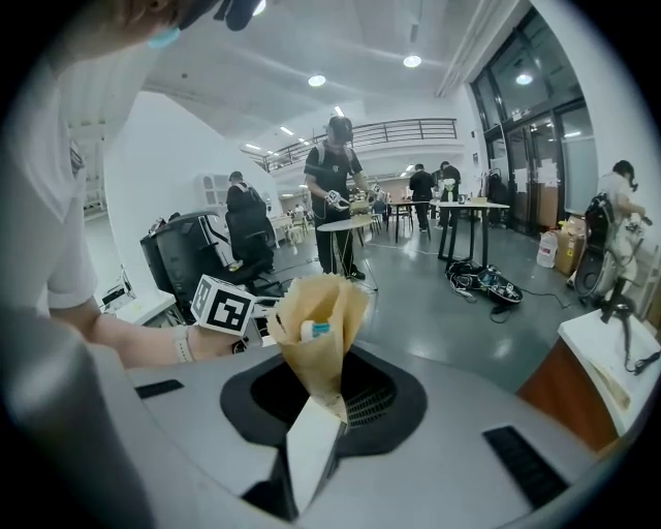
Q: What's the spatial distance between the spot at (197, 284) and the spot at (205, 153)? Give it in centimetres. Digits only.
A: 275
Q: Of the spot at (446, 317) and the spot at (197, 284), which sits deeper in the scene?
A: spot at (197, 284)
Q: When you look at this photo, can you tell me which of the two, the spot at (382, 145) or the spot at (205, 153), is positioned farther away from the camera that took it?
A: spot at (382, 145)
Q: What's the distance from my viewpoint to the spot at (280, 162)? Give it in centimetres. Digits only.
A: 648
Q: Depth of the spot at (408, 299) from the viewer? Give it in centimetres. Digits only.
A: 130
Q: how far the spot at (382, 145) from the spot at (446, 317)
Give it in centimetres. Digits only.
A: 605
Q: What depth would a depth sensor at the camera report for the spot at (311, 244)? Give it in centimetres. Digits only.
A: 384
